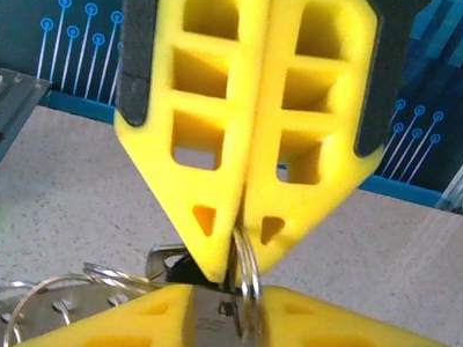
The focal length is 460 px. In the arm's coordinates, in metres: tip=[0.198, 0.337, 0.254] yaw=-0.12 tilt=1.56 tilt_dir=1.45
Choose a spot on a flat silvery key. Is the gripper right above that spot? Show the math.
Flat silvery key: pixel (214, 337)
Going straight down, the gripper lands at: (224, 307)
Error right in the image ~ 0.002 m
Error up in the image ~ 0.004 m
Image right, in the arm's axes = (cos(yaw), sin(yaw)) = (cos(-0.12), sin(-0.12)) = (0.993, -0.120)
Image up, in the arm's axes = (-sin(yaw), cos(yaw)) = (0.120, 0.993)
Move = error right * image right + error up * image up = 0.002 * (0.993, -0.120) + 0.004 * (0.120, 0.993) = (0.002, 0.004) m
Target = tip + move = (0.198, 0.337) + (0.002, 0.004) = (0.200, 0.341) m
Length of the move = sqrt(0.002**2 + 0.004**2) = 0.004 m
Lined up (within 0.02 m)? 0.004 < 0.02, so yes
